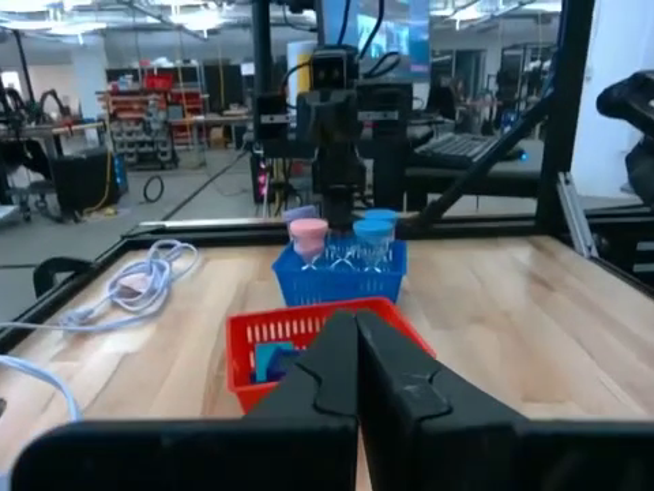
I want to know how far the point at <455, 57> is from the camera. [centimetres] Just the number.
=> 440.3
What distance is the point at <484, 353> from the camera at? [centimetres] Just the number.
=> 42.3
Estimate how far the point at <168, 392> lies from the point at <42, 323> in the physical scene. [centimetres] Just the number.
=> 22.2
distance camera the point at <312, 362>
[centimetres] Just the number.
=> 7.6
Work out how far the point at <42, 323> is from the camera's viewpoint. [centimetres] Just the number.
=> 49.3
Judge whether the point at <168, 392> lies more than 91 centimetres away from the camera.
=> No
